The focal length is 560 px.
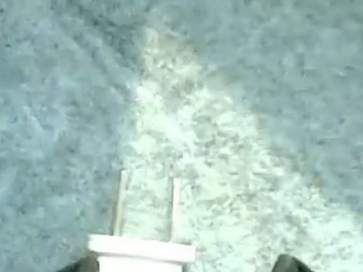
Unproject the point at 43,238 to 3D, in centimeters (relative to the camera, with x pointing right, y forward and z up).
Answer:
(-3.6, 14.2, -2.7)

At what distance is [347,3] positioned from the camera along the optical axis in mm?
157

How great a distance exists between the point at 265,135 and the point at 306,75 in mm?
20

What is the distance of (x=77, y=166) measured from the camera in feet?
0.482

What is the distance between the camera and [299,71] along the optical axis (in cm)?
15.3

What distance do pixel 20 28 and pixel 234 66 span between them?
61 mm

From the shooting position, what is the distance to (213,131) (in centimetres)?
14.9

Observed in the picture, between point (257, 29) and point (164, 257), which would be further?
point (257, 29)

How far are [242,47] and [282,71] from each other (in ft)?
0.041

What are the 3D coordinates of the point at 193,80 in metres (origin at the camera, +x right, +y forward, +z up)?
(0.003, 0.153, 0.015)

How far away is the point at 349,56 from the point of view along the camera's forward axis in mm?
154

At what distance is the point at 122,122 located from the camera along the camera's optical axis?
0.492 ft

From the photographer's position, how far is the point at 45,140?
149 mm

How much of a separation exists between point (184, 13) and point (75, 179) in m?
0.055

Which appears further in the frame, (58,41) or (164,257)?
(58,41)

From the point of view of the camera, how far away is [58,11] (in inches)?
6.22

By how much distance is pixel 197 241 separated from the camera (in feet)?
0.466

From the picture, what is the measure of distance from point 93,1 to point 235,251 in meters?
0.079

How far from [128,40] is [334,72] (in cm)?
5.6

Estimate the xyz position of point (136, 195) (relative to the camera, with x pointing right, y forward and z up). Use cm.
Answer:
(-1.2, 14.5, -1.6)
